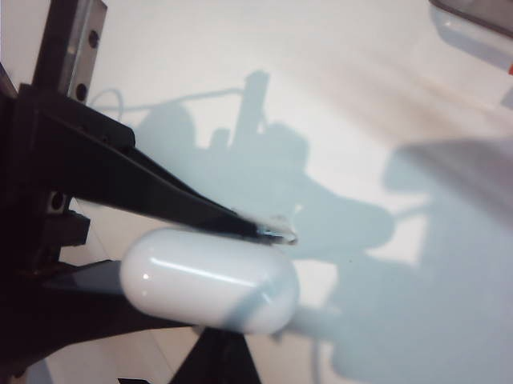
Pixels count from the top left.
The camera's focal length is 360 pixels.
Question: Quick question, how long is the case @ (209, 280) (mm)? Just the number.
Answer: 43

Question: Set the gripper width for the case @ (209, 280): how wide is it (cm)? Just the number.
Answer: 2.1

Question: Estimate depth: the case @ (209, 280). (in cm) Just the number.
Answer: 8.3

